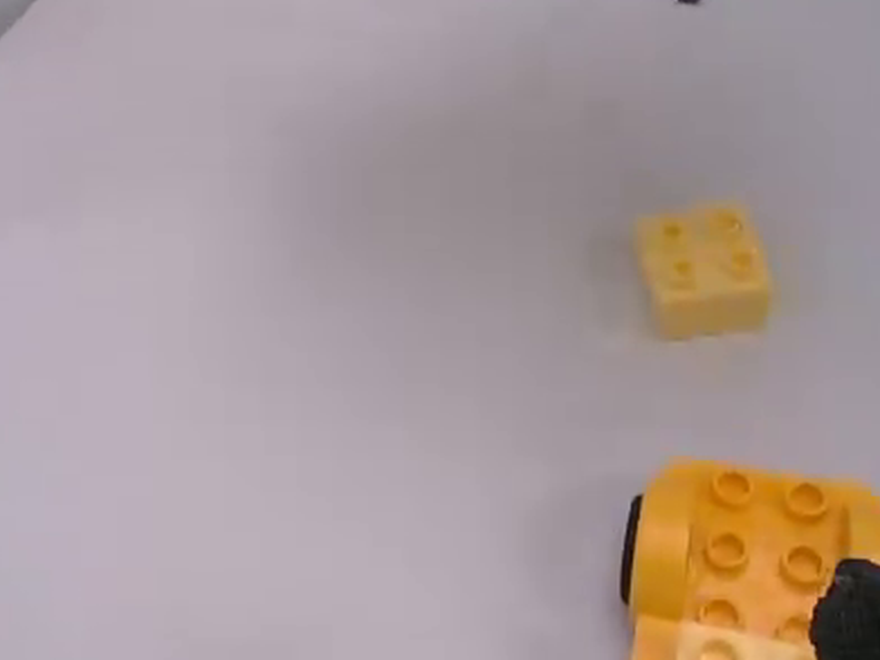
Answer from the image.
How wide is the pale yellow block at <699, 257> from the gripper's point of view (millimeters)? 34 mm
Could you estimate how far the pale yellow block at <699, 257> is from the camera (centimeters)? 26.2 cm
